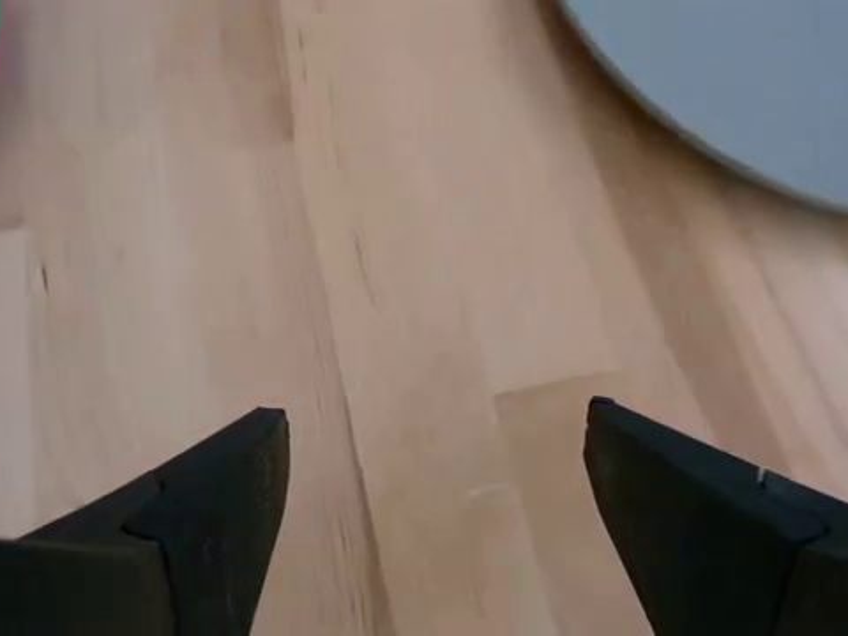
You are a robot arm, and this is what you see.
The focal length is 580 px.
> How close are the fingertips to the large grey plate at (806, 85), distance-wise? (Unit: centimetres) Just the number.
24.5
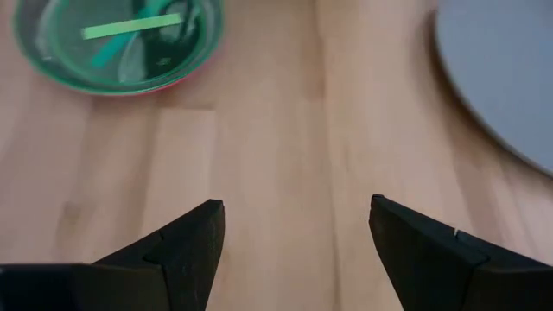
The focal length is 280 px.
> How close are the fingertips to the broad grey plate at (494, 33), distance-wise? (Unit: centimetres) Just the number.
33.3
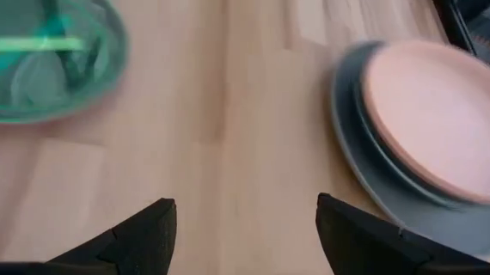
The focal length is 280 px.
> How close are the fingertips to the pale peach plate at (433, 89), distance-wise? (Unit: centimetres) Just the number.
29.3
